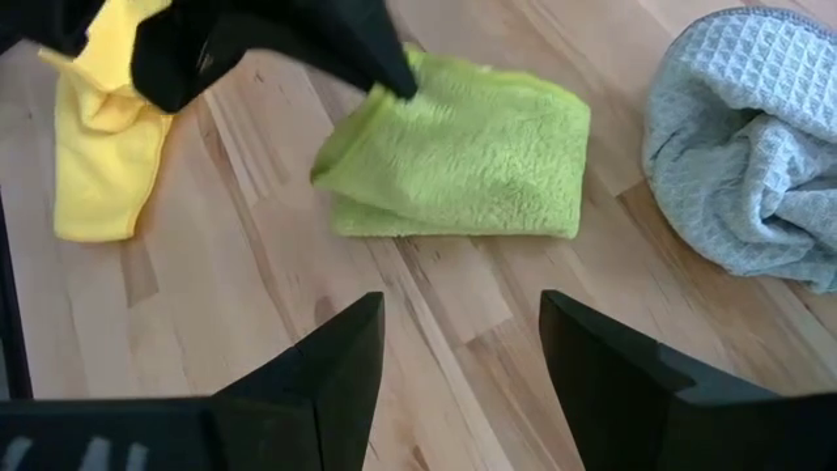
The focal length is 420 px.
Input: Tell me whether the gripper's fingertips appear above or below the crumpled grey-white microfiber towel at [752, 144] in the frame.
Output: In the frame, the gripper's fingertips are below the crumpled grey-white microfiber towel at [752, 144].
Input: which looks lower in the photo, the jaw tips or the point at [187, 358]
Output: In the photo, the point at [187, 358] appears lower than the jaw tips.
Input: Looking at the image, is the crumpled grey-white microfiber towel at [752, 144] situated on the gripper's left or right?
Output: Right, as far as I can tell.
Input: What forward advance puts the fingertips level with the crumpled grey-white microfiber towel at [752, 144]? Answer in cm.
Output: Around 10.2 cm to go.
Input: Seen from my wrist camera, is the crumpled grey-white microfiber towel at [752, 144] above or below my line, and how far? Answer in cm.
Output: 2.8 cm up in the wrist view.
